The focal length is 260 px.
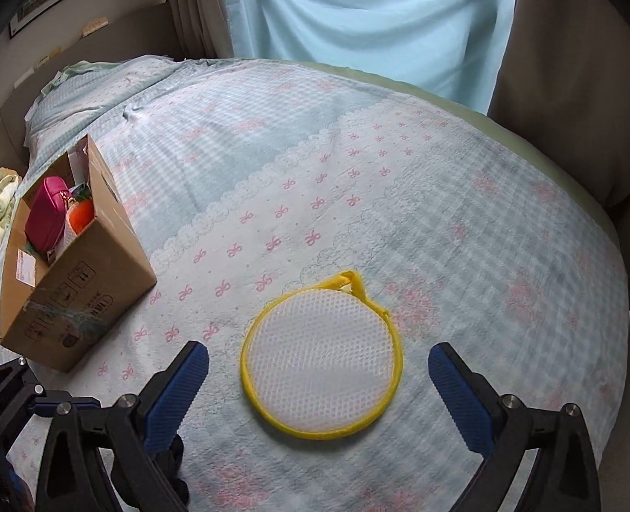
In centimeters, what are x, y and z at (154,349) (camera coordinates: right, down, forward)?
(-13.9, 7.9, 18.4)

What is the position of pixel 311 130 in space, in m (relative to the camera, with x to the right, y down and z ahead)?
(-0.005, -0.182, 0.349)

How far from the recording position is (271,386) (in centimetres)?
15.0

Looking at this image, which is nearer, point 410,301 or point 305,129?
point 410,301

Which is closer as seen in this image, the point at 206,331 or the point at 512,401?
the point at 512,401

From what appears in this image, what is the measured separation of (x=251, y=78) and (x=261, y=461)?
2.406 feet

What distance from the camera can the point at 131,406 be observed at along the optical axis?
0.059 m

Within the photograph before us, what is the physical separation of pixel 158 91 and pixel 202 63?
246 millimetres

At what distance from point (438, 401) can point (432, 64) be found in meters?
0.842

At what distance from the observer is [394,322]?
0.185 m

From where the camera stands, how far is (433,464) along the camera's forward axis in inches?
4.75

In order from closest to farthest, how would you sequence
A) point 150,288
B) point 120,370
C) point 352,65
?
point 120,370 → point 150,288 → point 352,65

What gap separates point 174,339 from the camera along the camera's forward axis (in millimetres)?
190

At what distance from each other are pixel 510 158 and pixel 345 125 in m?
0.264

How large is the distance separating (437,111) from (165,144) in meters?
0.479

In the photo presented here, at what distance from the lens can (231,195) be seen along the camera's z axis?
28.3cm

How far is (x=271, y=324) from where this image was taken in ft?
0.568

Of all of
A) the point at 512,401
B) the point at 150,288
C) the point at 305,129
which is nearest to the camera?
the point at 512,401

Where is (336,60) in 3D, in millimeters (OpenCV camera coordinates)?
(78, -730, 775)

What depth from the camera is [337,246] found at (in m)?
0.231

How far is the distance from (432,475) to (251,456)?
0.412 ft

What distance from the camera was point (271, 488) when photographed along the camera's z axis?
121 millimetres

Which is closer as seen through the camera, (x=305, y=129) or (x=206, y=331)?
(x=206, y=331)
